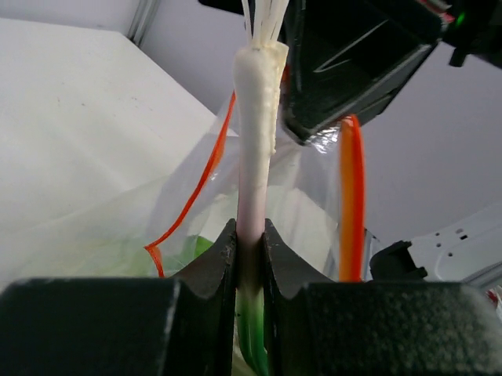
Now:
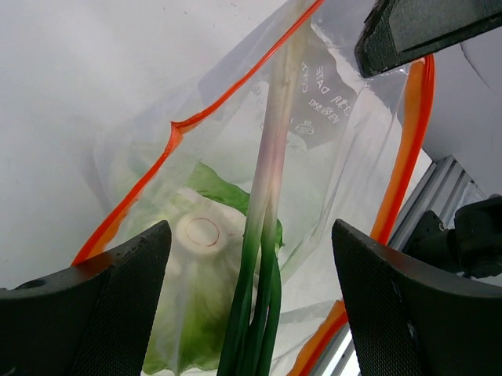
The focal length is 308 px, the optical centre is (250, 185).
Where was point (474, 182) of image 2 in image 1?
[376, 237]
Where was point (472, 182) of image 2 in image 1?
[374, 237]
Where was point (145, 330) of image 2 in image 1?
on the gripper
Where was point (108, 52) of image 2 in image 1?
out of view
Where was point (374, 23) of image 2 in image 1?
moved
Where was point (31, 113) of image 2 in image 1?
out of view
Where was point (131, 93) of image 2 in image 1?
[15, 181]
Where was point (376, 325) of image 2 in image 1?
on the gripper
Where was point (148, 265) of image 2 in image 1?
on the gripper
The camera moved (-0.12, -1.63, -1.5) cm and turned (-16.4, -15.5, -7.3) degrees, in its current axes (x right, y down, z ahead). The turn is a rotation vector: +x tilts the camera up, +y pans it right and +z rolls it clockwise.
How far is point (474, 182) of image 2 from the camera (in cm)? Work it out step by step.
Same point in image 1: (376, 237)
Lens distortion: small
Corrected for the turn = (376, 237) rotated by (16.4, 15.5, 7.3) degrees = (482, 173)
Shift in y = 173 - 182 = -9 px, too small to triangulate
Depth by eye ~ 67.0 cm
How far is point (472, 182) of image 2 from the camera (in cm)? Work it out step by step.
Same point in image 1: (374, 237)
Lens distortion: small
Corrected for the turn = (374, 237) rotated by (16.4, 15.5, 7.3) degrees = (479, 173)
Shift in y = 173 - 182 = -9 px, too small to triangulate
Depth by eye ~ 66.6 cm
